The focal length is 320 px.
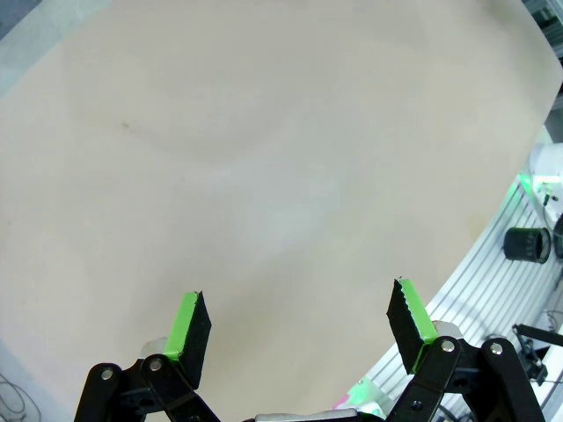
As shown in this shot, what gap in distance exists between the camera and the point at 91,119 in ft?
1.047

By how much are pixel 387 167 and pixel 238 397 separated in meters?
0.348

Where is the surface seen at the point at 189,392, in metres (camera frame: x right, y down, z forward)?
(-0.027, 0.052, 0.082)

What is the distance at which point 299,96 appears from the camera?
0.373 m

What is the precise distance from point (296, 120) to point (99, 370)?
1.117ft

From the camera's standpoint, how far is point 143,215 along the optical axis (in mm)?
332

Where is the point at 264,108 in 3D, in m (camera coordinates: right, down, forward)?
(-0.020, -0.127, 0.364)

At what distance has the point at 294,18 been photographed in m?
0.375

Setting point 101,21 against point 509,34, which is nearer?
point 101,21

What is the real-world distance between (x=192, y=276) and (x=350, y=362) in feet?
0.756

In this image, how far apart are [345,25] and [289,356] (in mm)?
449

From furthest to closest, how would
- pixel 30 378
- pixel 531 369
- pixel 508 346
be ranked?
pixel 531 369 > pixel 30 378 > pixel 508 346

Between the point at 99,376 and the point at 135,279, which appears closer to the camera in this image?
the point at 99,376

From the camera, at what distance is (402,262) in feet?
1.309

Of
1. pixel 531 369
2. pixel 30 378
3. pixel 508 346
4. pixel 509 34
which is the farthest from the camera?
pixel 531 369

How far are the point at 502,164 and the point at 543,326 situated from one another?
0.629 meters

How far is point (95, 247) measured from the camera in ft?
1.045

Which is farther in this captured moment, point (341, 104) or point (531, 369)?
point (531, 369)

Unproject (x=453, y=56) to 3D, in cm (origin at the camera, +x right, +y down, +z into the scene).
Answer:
(28.7, -26.5, 43.2)

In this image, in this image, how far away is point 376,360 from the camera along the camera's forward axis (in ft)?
1.280

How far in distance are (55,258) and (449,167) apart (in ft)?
1.762

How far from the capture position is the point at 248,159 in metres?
0.359

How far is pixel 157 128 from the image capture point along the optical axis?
0.337 meters
